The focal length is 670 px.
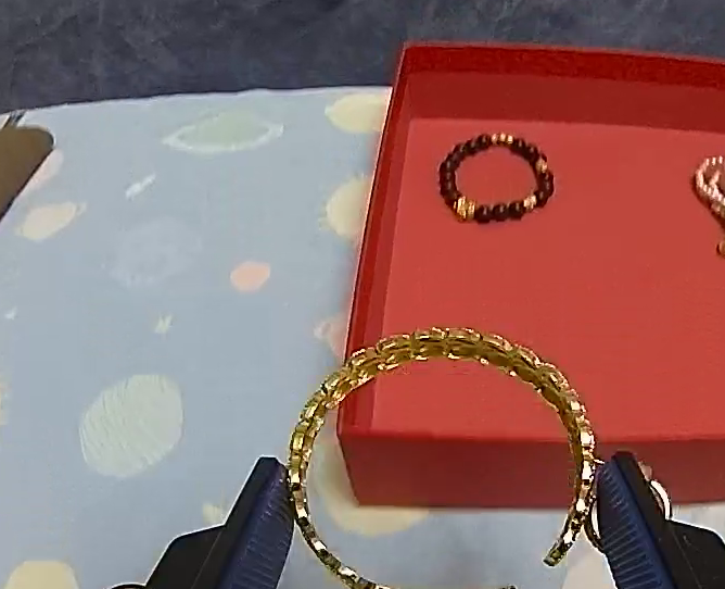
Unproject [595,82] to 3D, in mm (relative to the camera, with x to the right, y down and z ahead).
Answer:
(126, -118, 343)

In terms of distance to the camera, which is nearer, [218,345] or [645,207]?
[218,345]

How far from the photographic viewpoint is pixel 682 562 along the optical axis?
0.078 meters

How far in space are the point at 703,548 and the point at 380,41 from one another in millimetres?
787

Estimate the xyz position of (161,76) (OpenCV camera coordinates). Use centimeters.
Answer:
(-27.8, -29.2, 85.2)

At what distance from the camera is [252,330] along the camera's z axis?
284 millimetres

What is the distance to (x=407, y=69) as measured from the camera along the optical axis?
346 mm

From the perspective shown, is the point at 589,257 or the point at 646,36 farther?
the point at 646,36

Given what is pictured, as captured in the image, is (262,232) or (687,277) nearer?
(687,277)

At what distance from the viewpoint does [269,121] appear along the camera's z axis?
395mm

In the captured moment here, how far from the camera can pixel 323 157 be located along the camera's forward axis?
36.4 centimetres

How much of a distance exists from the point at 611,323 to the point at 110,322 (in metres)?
0.221

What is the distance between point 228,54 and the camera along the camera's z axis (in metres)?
0.827

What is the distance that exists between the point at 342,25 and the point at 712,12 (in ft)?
1.487

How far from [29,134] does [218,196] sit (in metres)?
0.158

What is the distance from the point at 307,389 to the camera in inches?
10.24

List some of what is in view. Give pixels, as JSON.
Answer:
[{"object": "gold open bangle", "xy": [433, 347]}, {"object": "dark bead bracelet", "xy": [496, 179]}, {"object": "red tray", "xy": [664, 473]}]

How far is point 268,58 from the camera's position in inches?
32.38
